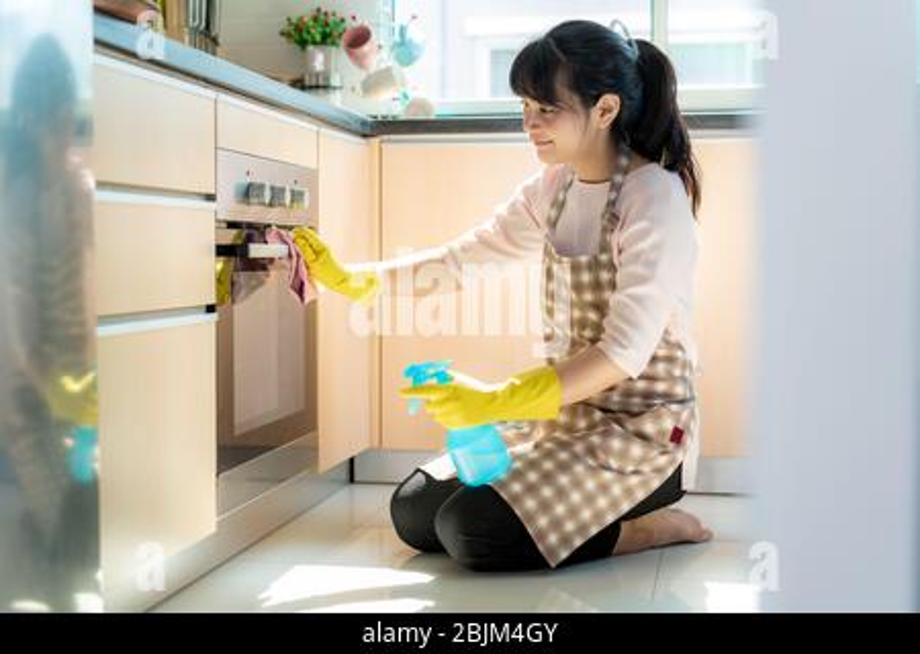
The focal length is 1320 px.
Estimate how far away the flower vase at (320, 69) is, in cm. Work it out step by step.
Opposite edges: (323, 45), (323, 89)
Real size ≈ 11.1 cm
Apparent size = 89 − 45 = 44 px
Distance = focal length × real size ÷ apparent size = 1320 × 11.1 ÷ 44 = 333.0 cm
